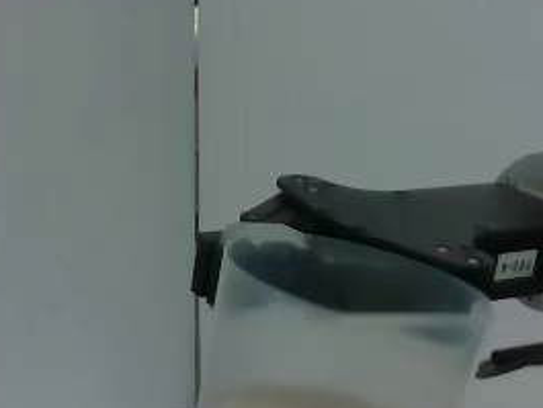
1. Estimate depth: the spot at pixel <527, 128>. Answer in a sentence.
The spot at pixel <527, 128> sits 85.7 centimeters from the camera.
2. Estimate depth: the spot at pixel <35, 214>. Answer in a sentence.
The spot at pixel <35, 214> sits 78.0 centimeters from the camera.
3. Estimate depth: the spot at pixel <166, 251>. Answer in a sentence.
The spot at pixel <166, 251> sits 93.2 centimeters from the camera.
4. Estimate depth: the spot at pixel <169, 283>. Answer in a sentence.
The spot at pixel <169, 283> sits 93.7 centimeters from the camera.
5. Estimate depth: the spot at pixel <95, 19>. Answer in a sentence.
The spot at pixel <95, 19> sits 83.3 centimeters from the camera.
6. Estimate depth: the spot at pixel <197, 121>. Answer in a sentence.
The spot at pixel <197, 121> sits 96.3 centimeters from the camera.
